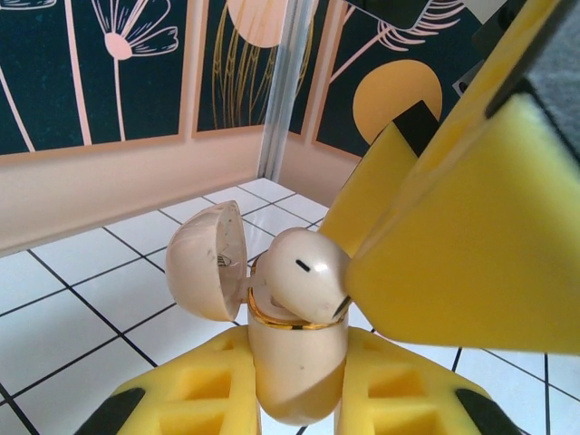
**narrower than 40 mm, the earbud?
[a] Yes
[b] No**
[a]

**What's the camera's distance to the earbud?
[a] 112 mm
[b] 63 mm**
[b]

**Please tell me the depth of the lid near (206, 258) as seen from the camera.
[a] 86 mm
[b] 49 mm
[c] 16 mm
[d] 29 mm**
[a]

